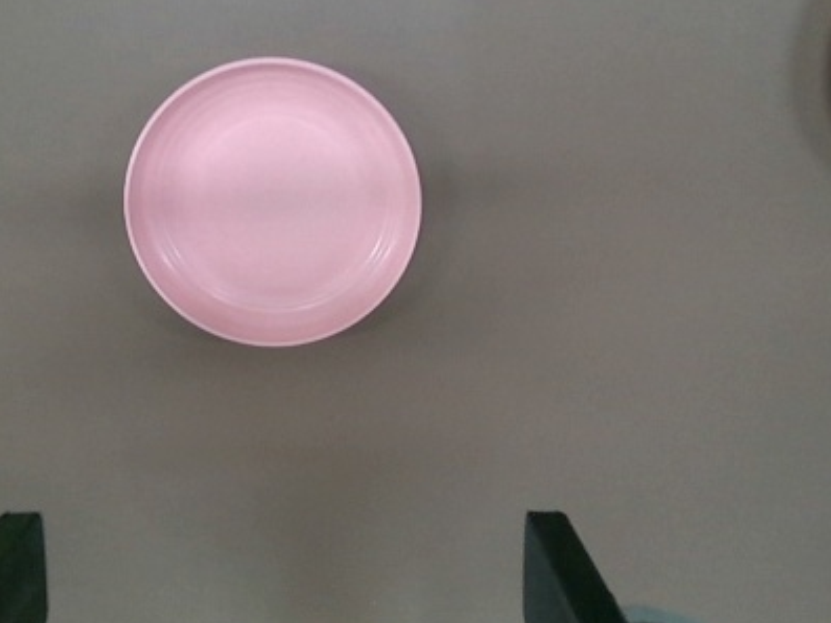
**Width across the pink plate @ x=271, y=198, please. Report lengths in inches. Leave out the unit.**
7.8

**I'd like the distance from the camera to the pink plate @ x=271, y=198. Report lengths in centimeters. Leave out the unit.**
56.6

